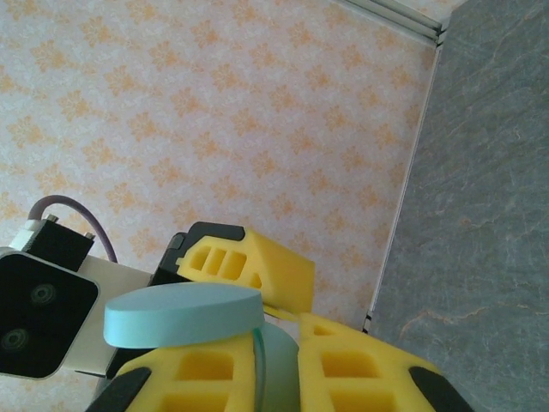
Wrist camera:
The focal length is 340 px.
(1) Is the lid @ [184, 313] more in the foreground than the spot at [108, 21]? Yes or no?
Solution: Yes.
